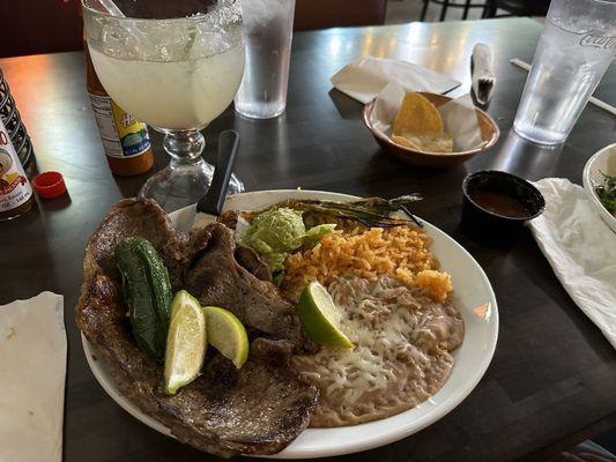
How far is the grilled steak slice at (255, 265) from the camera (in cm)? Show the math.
Endpoints: (235, 246), (272, 280)
Physical span ≈ 3.7 cm
Apparent span = √((272 - 235)² + (280 - 246)²) = 50 px
Focal length ≈ 440 px
Depth = focal length · physical span / apparent span = 440 · 3.7 / 50 = 32.6 cm
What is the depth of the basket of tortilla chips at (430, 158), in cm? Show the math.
Endpoints: (368, 129), (499, 129)
Physical span ≈ 15.2 cm
Apparent span = 499 - 368 = 131 px
Depth = focal length · physical span / apparent span = 440 · 15.2 / 131 = 51.1 cm
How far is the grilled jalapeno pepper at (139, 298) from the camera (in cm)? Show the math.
Endpoints: (133, 236), (162, 359)
Physical span ≈ 8.2 cm
Apparent span = √((162 - 133)² + (359 - 236)²) = 126 px
Depth = focal length · physical span / apparent span = 440 · 8.2 / 126 = 28.6 cm
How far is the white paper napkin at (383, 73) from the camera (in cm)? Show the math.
Endpoints: (330, 78), (460, 84)
Physical span ≈ 18.9 cm
Apparent span = √((460 - 330)² + (84 - 78)²) = 130 px
Depth = focal length · physical span / apparent span = 440 · 18.9 / 130 = 64.0 cm
